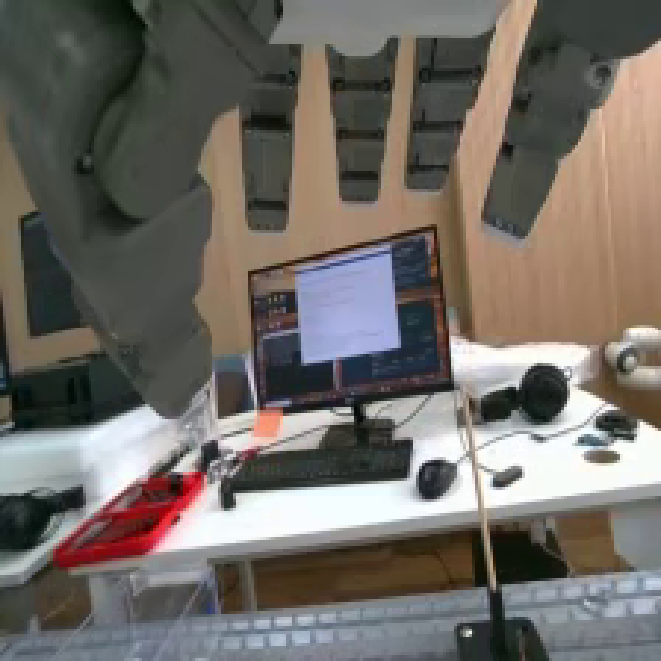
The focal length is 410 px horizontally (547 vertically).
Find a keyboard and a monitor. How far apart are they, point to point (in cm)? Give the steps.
Keyboard: at (361, 464), depth ≈ 90.8 cm
Monitor: at (355, 326), depth ≈ 108.5 cm
Difference across the image ≈ 23.6 cm
Depth difference = 108.5 − 90.8 = 17.7 cm
Distance = √(difference across the image² + depth difference²) = √(23.6² + 17.7²) = 29.5 cm
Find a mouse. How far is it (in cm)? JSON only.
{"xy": [435, 479], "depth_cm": 75.0}
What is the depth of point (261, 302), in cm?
116.8
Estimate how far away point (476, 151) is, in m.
2.505
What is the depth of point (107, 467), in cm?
110.0
